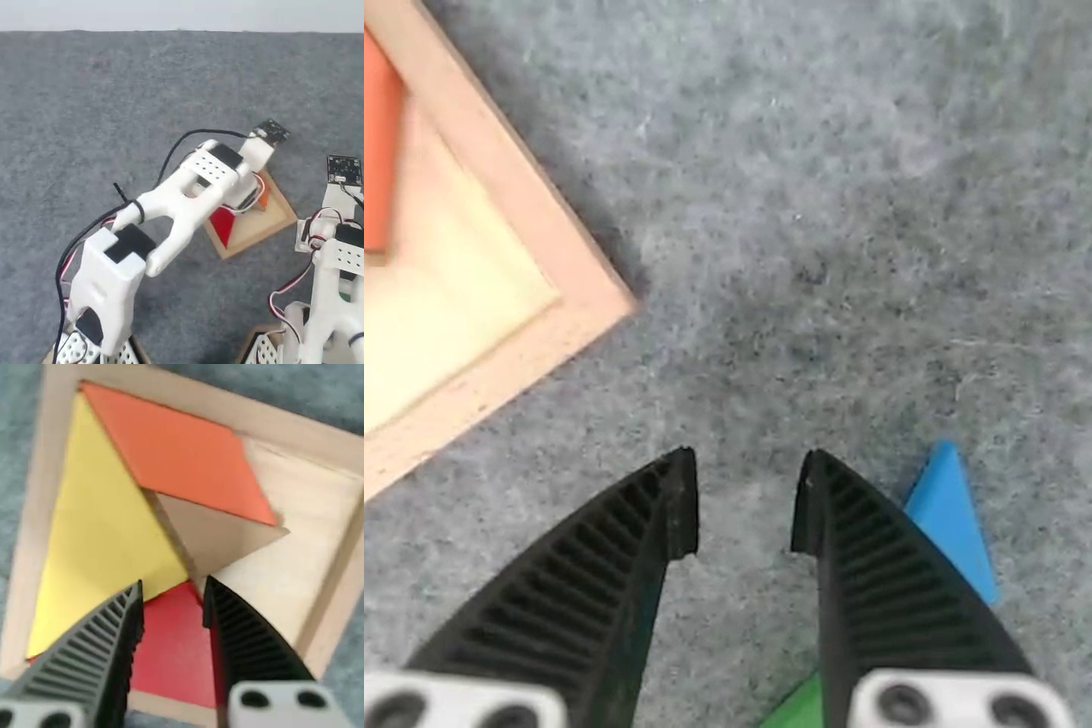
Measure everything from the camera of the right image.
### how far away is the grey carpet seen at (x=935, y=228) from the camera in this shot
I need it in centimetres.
14.1

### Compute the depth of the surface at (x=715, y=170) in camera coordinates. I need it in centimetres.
13.8

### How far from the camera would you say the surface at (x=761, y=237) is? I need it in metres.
0.140

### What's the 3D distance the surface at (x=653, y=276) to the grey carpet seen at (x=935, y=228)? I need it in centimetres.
5.9

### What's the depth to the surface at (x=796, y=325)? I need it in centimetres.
14.3

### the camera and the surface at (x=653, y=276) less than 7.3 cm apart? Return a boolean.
false

